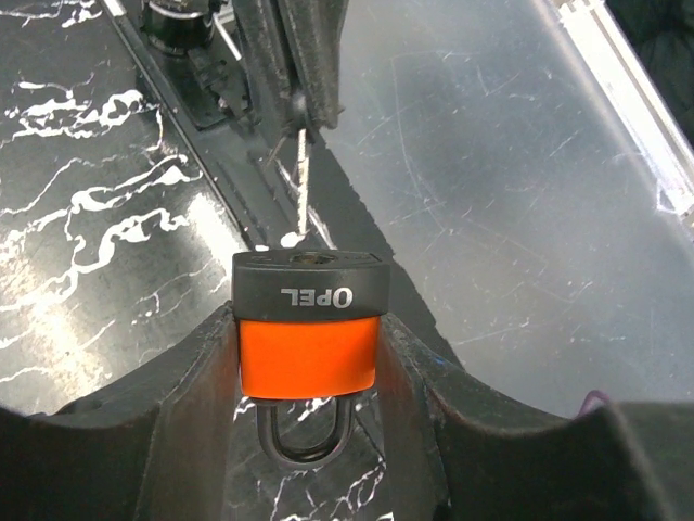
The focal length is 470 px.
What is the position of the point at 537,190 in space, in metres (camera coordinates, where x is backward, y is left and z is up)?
(-0.557, -0.219, 0.081)

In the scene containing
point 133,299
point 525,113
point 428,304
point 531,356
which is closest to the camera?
point 133,299

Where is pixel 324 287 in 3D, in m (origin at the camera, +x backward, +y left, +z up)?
(-0.127, 0.006, -0.007)

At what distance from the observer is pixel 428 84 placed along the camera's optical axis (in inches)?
20.86

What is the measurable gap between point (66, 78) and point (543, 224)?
510mm

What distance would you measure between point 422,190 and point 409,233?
51mm

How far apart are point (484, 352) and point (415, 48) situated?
341 mm

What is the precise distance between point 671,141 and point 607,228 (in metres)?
0.18

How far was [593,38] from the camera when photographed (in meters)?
0.64

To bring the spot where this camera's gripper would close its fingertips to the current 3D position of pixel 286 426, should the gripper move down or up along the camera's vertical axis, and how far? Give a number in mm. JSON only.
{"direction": "down", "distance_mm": 126}

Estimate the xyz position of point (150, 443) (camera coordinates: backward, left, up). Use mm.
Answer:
(-63, 27, -25)

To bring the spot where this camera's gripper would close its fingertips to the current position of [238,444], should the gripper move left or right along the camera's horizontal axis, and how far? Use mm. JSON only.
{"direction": "left", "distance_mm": 80}

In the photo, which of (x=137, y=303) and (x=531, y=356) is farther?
(x=531, y=356)

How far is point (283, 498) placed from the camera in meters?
0.40

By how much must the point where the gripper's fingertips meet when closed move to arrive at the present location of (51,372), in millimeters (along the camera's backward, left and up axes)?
(-202, 220, -69)

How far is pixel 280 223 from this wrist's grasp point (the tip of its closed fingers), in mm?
302

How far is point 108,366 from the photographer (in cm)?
36.6

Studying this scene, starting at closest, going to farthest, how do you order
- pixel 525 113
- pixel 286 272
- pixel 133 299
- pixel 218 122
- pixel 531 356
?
pixel 286 272, pixel 133 299, pixel 218 122, pixel 531 356, pixel 525 113

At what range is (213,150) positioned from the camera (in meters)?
0.43

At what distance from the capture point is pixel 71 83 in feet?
1.29

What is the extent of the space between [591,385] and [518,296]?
13.2 centimetres

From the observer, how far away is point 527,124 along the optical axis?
57.1cm

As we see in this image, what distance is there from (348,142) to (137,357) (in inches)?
11.24

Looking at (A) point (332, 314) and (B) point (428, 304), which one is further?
(B) point (428, 304)

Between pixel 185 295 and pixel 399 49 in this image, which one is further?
pixel 399 49

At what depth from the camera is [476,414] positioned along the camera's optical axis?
0.07 m

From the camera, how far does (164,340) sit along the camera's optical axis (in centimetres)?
38.5
